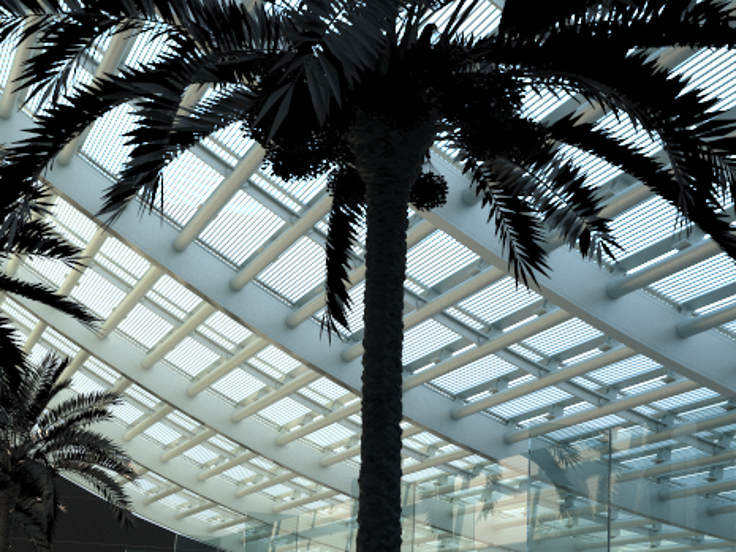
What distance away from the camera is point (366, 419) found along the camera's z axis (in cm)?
781

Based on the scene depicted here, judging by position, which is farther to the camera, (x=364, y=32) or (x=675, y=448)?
(x=675, y=448)

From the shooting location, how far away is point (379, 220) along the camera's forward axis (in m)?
8.11

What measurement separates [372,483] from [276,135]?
202 cm

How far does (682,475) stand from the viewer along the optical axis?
6.96m

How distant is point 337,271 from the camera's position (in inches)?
388

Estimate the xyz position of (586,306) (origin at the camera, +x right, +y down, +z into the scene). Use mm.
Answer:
(2354, 331, 14968)

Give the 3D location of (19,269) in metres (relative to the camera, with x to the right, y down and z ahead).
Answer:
(-6.20, -0.07, 25.17)

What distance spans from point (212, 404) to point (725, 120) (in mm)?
18208

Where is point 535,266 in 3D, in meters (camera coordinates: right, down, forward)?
(1.23, -0.06, 10.22)

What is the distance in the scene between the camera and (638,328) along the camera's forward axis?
49.7 ft

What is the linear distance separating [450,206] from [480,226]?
388mm

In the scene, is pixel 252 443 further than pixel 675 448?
Yes

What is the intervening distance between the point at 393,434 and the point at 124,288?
15535mm

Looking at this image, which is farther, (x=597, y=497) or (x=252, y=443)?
(x=252, y=443)

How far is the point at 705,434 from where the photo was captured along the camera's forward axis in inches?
269

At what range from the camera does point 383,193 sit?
813 cm

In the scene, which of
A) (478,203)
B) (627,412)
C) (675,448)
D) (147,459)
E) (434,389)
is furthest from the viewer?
(147,459)

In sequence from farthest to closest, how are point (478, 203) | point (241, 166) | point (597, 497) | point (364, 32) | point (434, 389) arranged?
1. point (434, 389)
2. point (241, 166)
3. point (478, 203)
4. point (597, 497)
5. point (364, 32)

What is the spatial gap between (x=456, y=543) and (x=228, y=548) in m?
6.09

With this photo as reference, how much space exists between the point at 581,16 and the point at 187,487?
24004mm

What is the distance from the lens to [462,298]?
16740mm

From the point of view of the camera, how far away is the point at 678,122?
23.7 ft
